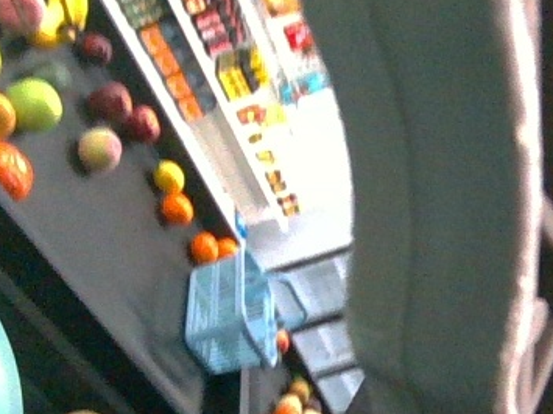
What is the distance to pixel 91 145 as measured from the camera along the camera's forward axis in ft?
3.97

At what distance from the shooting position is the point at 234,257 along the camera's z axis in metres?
1.54

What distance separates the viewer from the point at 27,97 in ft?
3.33

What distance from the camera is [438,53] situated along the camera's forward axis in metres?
0.05

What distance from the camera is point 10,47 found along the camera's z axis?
1106 millimetres

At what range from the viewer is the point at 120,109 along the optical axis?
4.432 feet

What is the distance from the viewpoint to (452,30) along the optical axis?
4.5cm
